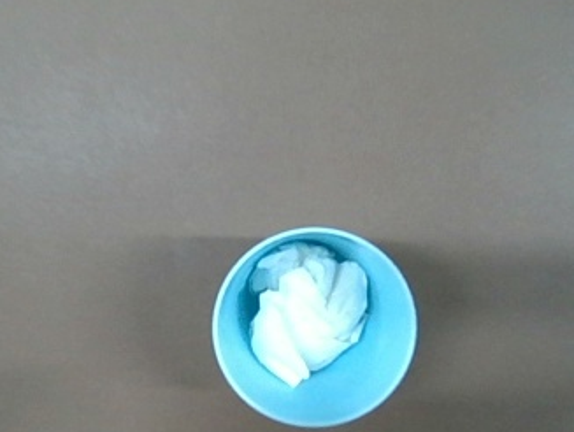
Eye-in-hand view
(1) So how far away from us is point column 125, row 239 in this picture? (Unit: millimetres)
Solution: about 339 millimeters
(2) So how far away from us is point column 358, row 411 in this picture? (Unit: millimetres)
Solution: about 265 millimeters
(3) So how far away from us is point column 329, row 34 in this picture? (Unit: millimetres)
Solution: about 338 millimeters
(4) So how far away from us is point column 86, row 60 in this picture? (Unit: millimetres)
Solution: about 335 millimeters
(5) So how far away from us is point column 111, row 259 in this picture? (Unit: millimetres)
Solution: about 339 millimeters
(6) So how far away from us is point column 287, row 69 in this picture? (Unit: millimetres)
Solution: about 338 millimeters
